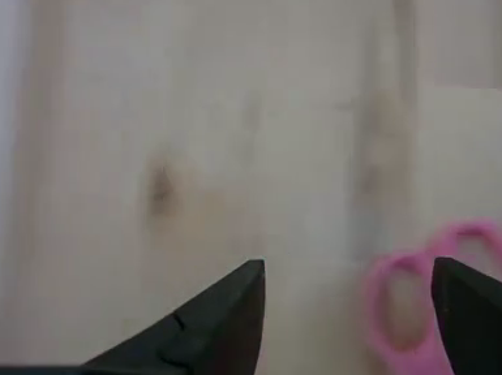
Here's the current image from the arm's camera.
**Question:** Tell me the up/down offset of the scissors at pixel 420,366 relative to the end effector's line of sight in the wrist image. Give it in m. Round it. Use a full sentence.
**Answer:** For the arm to point straight at the scissors at pixel 420,366, its up/down shift in the gripper's own frame is 0.04 m down.

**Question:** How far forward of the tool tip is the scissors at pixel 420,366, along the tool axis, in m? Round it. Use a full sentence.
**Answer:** The approach-axis offset between the TCP and the scissors at pixel 420,366 is 0.01 m.

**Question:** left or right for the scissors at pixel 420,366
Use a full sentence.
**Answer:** Measured against the claw, the scissors at pixel 420,366 lies right.

